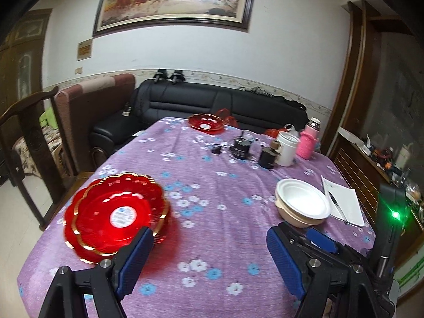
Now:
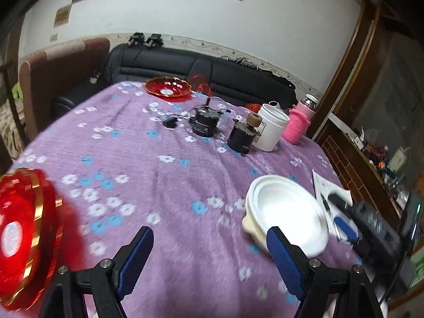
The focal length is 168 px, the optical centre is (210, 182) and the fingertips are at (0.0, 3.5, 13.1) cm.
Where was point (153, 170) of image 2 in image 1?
[214, 180]
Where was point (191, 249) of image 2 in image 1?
[246, 222]
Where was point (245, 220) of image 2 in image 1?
[277, 203]
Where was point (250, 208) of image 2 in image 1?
[279, 196]
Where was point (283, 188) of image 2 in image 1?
[299, 187]
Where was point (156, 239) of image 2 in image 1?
[225, 218]
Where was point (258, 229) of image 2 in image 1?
[285, 206]
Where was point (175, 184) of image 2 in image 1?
[230, 188]
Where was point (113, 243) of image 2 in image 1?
[198, 221]
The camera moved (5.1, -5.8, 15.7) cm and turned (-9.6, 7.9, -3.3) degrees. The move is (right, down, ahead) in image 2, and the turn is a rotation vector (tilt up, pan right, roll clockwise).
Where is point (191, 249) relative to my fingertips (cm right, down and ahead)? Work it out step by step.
Match in image 1: (246, 222)
Lens distortion: small
Without the rotation = (246, 222) rotated by (9.6, -7.9, 3.3) degrees = (220, 194)
Disparity in y = 194 - 249 = -55 px
Pixels from centre = 194 - 182 = 12 px
Depth = (focal length · move down - pixels from centre · move ahead) / disparity = (168 · (-5.8) - 12 · 15.7) / (-55) = (-974.4 - 188.4) / (-55) = -1162.8 / (-55) = 21.1 cm
Right of the camera ≈ -2.6 cm
Down from the camera ≈ 9.0 cm
Offset = (right, down, depth) - fingertips = (-2.6, 9.0, 21.1) - (0.0, 3.5, 13.1) = (-2.6, 5.5, 8.0) cm
Between the fingers? no
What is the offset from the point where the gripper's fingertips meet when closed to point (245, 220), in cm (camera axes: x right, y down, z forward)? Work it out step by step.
Match in image 1: (277, 203)
Lens distortion: small
Without the rotation = (277, 203) rotated by (9.6, -7.9, 3.3) degrees = (250, 177)
Disparity in y = 177 - 220 = -43 px
Pixels from centre = 177 - 182 = -5 px
Depth = (focal length · move down - pixels from centre · move ahead) / disparity = (168 · (-5.8) - (-5) · 15.7) / (-43) = (-974.4 - (-78.5)) / (-43) = -895.9 / (-43) = 20.8 cm
Right of the camera ≈ 4.5 cm
Down from the camera ≈ 4.8 cm
Offset = (right, down, depth) - fingertips = (4.5, 4.8, 20.8) - (0.0, 3.5, 13.1) = (4.5, 1.3, 7.7) cm
Between the fingers? no
